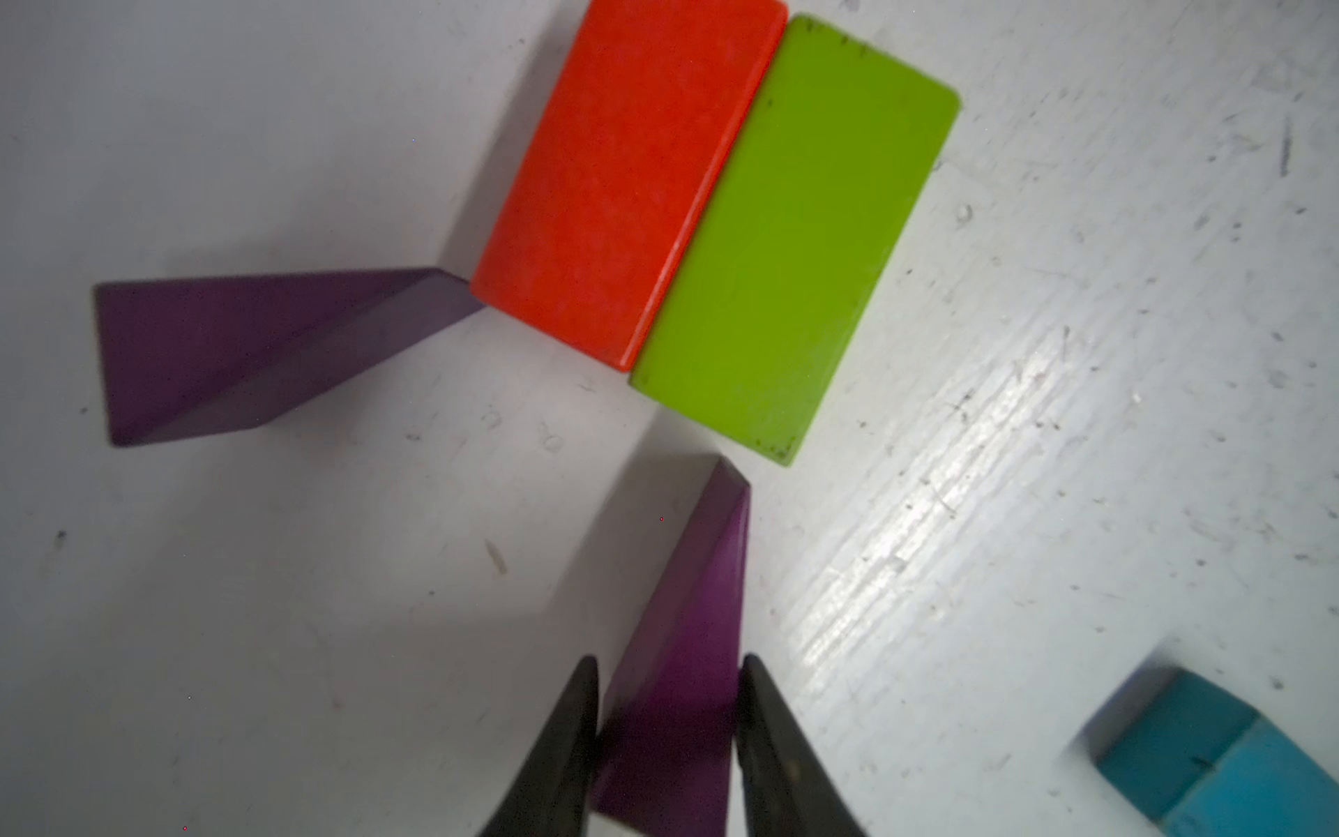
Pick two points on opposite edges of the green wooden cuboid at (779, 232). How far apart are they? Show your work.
Physical size ≈ 2.9 cm
Edges: (711, 200), (877, 278)
Apparent size = √((877 - 711)² + (278 - 200)²) = 183 px
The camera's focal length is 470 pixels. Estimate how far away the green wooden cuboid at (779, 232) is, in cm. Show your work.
Distance = focal length · physical size / apparent size = 470 · 2.9 / 183 = 7.4 cm
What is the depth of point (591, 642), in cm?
10.9
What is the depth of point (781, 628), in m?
0.107
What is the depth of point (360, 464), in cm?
10.8
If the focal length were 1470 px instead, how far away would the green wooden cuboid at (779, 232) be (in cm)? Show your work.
Distance = focal length · physical size / apparent size = 1470 · 2.9 / 183 = 23.3 cm
